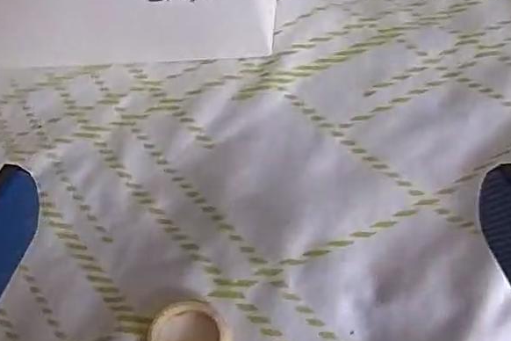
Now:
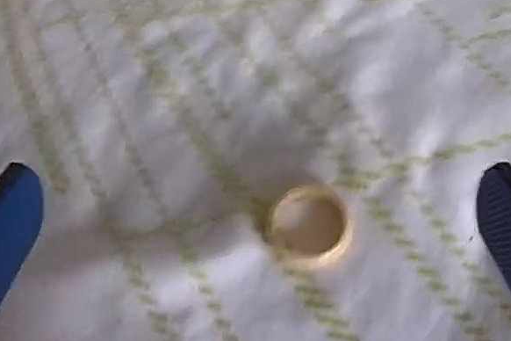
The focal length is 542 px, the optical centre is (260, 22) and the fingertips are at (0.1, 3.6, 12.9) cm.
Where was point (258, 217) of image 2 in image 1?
[142, 335]
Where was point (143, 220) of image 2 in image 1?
out of view
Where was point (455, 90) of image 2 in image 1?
[327, 182]
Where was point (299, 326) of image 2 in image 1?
out of view
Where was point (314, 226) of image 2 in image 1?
[193, 339]
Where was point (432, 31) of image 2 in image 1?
[303, 122]
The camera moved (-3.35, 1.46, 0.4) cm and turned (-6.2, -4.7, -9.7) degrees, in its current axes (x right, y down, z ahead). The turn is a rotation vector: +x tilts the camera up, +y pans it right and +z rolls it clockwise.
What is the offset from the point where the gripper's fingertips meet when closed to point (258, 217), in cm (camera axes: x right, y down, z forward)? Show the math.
Match in image 1: (142, 335)
Lens distortion: too large to triangulate
Estimated depth: about 13.6 cm
Right of the camera: about 0.0 cm
Down from the camera: about 5.1 cm
Offset = (right, down, depth) - fingertips = (0.0, 5.1, 13.6) - (0.1, 3.6, 12.9) = (-0.1, 1.5, 0.7) cm
Is that point where the fingertips would close? maybe
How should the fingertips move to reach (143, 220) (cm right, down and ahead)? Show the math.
Match in image 1: out of view, so can't triangulate
Estimated depth: about 13.9 cm
Right of the camera: about -3.2 cm
Down from the camera: about 5.4 cm
Offset = (right, down, depth) - fingertips = (-3.2, 5.4, 13.9) - (0.1, 3.6, 12.9) = (-3.3, 1.8, 1.0) cm
Is that point where the fingertips would close? no
